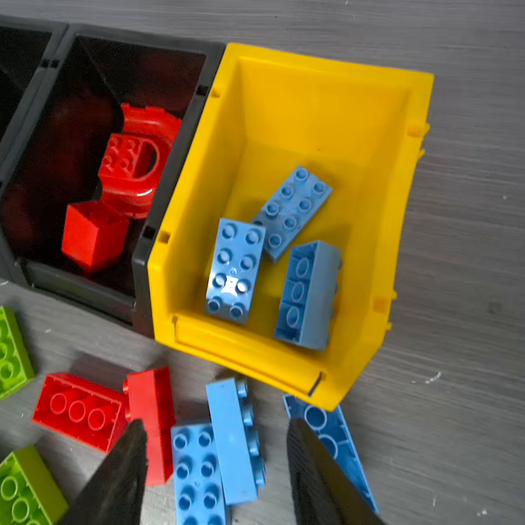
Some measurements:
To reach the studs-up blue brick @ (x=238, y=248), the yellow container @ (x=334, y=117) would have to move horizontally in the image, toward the left.
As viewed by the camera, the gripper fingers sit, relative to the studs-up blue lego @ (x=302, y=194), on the left.
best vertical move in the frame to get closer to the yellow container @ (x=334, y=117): up
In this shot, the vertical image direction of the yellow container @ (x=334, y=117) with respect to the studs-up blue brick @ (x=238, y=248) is up.
